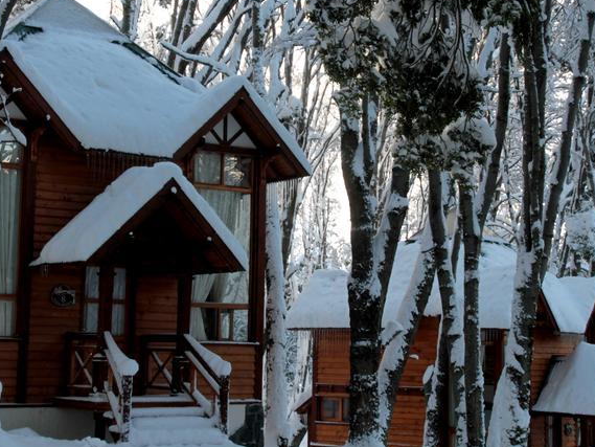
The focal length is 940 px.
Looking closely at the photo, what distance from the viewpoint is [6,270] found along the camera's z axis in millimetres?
14244

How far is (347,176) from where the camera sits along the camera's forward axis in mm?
14027

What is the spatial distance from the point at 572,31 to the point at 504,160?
7.96 metres

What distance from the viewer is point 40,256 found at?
553 inches

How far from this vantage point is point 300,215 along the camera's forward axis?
3857cm

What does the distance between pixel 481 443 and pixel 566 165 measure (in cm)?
367

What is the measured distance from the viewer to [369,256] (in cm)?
1371

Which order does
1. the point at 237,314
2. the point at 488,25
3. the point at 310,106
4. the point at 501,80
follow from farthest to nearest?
the point at 310,106 → the point at 237,314 → the point at 501,80 → the point at 488,25

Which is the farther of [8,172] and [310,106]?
[310,106]

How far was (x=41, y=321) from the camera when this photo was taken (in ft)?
47.0

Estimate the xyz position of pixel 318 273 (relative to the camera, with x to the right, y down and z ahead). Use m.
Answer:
(0.52, 1.26, 23.83)

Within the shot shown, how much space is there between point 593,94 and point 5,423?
48.7 ft

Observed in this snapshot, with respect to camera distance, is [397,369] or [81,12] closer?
[397,369]

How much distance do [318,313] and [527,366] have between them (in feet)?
38.6

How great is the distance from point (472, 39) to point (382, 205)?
14.8 meters

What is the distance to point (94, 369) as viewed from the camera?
45.3ft

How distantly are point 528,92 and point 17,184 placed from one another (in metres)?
7.88

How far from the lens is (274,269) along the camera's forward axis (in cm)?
1673

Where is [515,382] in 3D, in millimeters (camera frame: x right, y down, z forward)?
(2511, 1832, 11010)

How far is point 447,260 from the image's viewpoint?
12.7 m

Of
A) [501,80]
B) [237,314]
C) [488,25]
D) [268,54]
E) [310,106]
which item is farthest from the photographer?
[310,106]

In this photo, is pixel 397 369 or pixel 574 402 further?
pixel 574 402

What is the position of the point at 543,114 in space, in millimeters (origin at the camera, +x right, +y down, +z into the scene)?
(3070, -1361, 11767)
